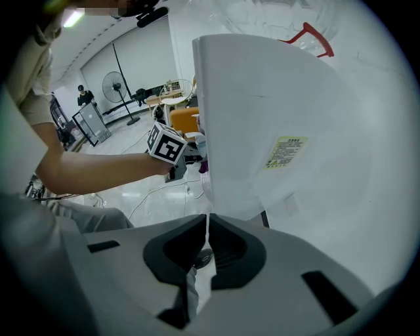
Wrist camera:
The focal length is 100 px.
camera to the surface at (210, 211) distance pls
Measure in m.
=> Its depth is about 0.744 m.
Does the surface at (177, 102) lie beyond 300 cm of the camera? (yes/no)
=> no
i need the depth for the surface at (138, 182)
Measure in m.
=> It's 0.989 m away.
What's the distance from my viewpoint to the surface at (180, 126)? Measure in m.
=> Approximately 0.827 m.
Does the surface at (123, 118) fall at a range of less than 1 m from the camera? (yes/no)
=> no
